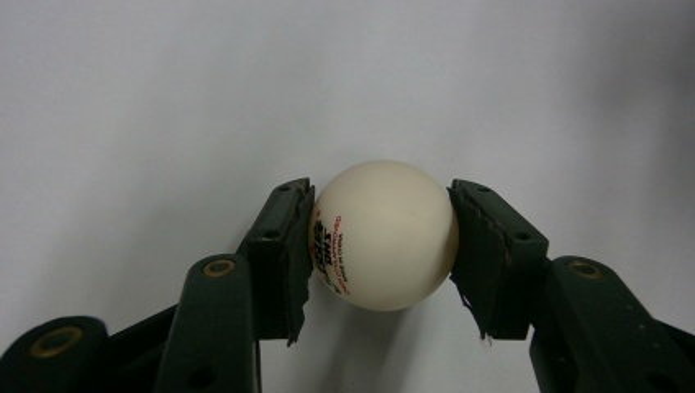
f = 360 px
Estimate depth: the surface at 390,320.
11.7 centimetres
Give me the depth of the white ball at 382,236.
7.0 centimetres
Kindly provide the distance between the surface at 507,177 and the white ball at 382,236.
8.4 centimetres
